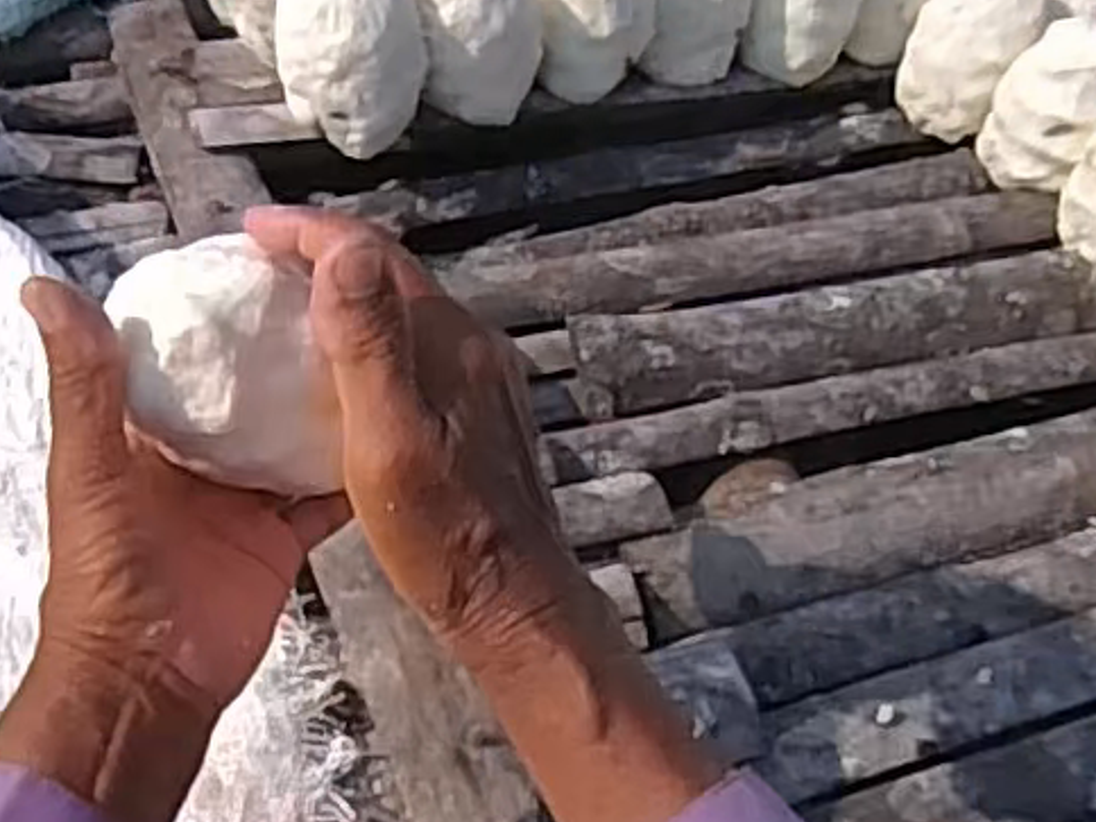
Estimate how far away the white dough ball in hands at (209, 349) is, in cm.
42.0
